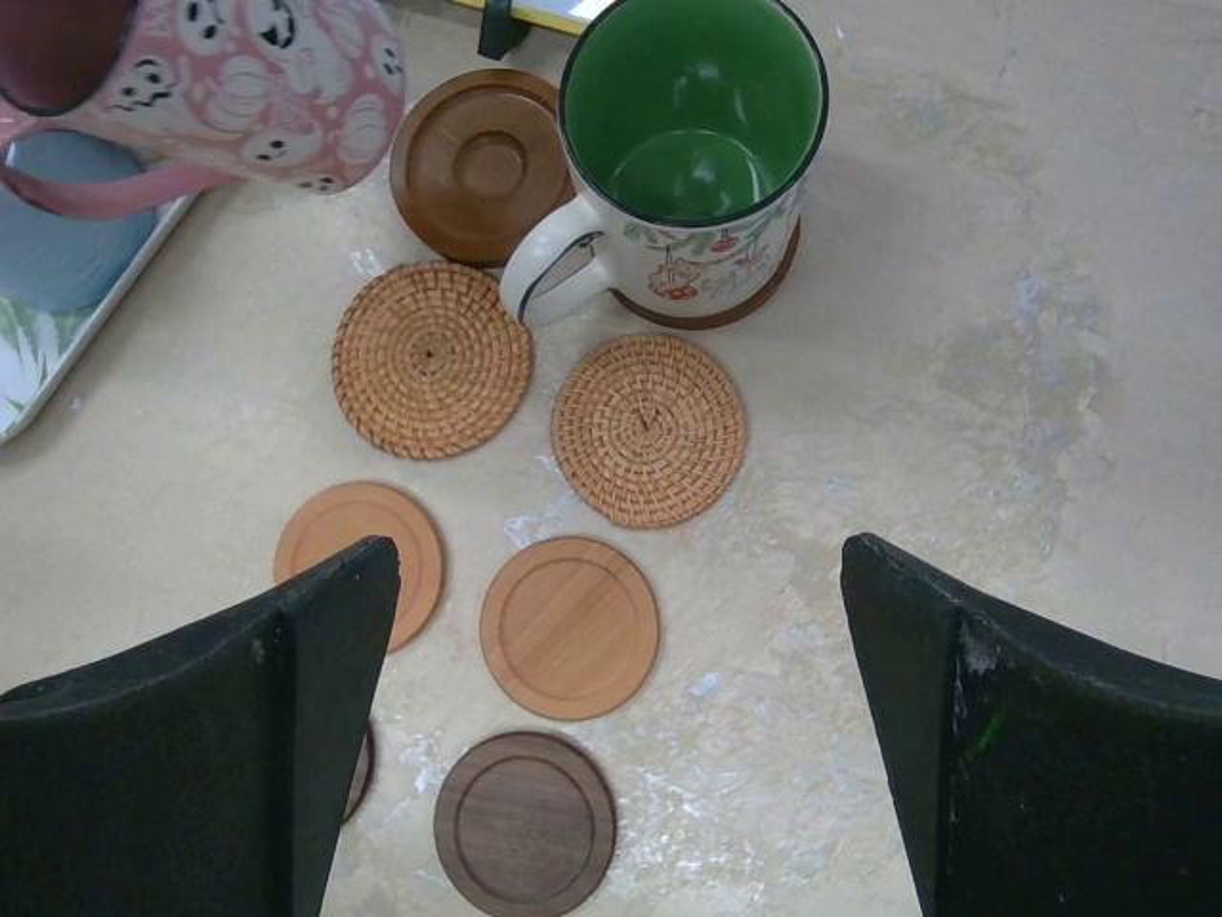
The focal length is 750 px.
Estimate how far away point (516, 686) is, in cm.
37.2
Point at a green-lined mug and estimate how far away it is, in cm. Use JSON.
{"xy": [694, 100], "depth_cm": 34.8}
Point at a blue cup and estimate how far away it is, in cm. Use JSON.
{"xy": [62, 262], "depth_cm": 37.4}
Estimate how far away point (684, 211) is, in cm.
38.7
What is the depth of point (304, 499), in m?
0.40
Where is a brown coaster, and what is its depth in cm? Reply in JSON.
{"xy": [430, 362], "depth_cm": 39.5}
